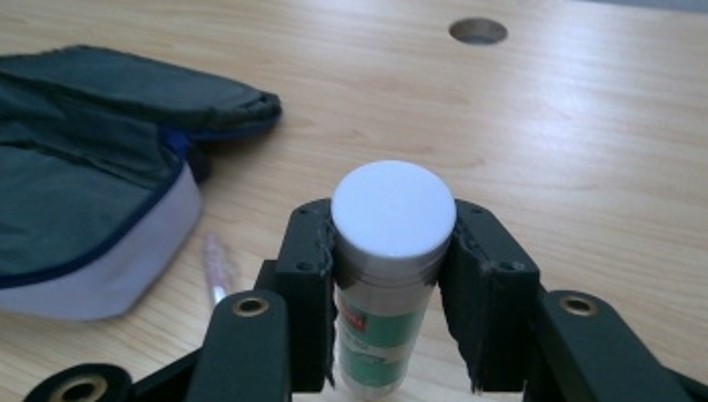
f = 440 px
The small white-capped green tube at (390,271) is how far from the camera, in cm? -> ~8.6cm
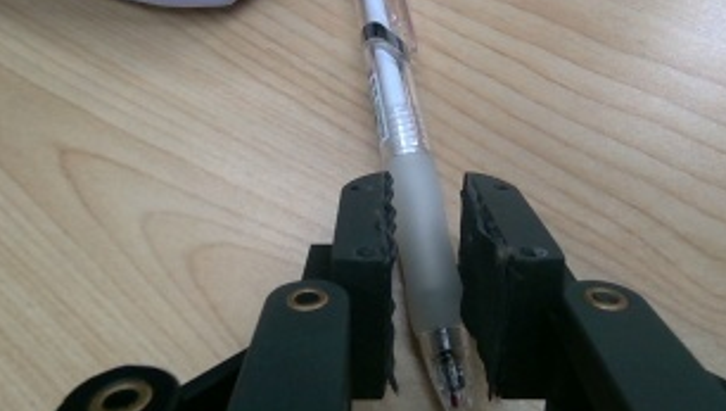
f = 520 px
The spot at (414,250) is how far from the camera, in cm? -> ~9.0cm
